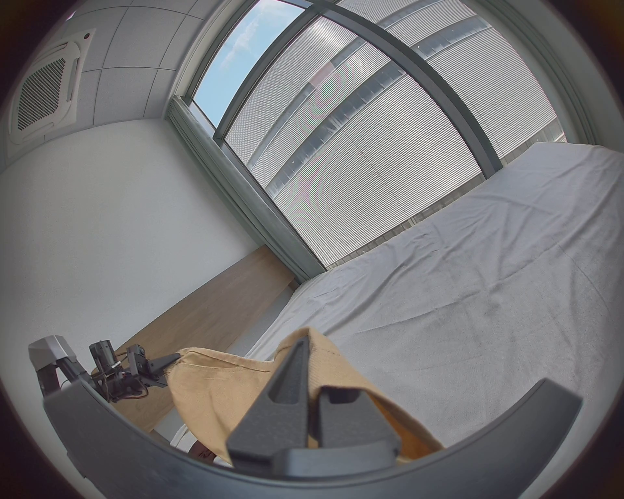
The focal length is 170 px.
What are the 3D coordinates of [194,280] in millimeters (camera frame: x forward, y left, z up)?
(952, 770, -201)

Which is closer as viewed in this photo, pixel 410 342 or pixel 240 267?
pixel 410 342

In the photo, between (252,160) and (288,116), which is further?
(252,160)

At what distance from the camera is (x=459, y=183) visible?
0.772m

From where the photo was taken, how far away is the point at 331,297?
2.719ft

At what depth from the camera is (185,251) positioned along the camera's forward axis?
3.250 feet

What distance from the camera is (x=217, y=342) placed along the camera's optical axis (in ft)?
2.655

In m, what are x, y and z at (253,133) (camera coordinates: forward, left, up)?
(1.215, 0.495, 0.996)

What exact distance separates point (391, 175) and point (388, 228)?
1.135 ft

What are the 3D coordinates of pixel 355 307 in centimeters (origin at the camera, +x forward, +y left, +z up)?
(60.5, -16.2, -21.4)

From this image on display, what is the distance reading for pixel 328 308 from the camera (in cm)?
73.6

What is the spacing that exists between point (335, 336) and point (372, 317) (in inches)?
5.56

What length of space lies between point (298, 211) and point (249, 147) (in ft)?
2.429

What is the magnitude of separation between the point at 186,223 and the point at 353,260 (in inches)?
49.26

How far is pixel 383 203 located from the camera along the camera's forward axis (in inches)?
40.56

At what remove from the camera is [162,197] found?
1002 millimetres

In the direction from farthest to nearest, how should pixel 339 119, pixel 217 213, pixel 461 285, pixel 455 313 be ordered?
pixel 217 213, pixel 339 119, pixel 461 285, pixel 455 313

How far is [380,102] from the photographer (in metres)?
0.780

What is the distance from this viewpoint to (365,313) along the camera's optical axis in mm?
529

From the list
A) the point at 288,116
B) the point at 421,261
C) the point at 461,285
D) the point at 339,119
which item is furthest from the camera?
the point at 288,116

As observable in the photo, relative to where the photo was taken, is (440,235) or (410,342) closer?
(410,342)

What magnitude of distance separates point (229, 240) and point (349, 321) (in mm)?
1140

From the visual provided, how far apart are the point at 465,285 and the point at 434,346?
175 millimetres
